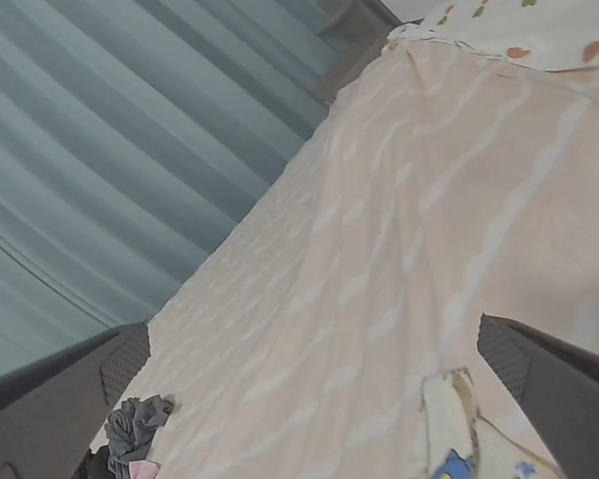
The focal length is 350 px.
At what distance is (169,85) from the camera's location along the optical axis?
115.6cm

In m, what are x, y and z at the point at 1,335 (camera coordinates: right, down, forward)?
(-1.579, 0.608, 1.573)

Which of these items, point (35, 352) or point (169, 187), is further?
point (35, 352)

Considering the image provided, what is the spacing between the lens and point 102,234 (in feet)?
4.519

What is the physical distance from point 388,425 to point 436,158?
9.07 inches

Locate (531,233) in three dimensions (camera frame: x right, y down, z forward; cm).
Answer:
(13.2, 0.2, 18.0)

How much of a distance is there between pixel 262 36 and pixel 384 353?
1229 mm

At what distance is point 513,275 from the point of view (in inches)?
7.38

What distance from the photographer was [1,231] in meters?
1.309

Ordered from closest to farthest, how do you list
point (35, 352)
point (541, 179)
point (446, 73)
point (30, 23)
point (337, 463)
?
1. point (541, 179)
2. point (337, 463)
3. point (446, 73)
4. point (30, 23)
5. point (35, 352)

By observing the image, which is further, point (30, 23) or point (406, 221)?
point (30, 23)

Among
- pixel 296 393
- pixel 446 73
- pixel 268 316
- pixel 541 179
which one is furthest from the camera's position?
pixel 268 316

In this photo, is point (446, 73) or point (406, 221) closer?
point (406, 221)

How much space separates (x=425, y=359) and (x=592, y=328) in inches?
5.12

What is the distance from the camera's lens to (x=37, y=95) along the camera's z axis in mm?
1088

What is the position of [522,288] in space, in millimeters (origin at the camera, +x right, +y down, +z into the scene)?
(124, 33, 181)

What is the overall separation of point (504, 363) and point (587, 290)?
4.31 inches

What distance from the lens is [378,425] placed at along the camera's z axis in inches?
11.41

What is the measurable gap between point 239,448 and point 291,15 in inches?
51.77

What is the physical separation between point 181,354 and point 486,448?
0.759 m

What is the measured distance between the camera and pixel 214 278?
98.4 cm

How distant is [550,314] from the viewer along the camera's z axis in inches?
6.42

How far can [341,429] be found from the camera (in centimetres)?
32.4
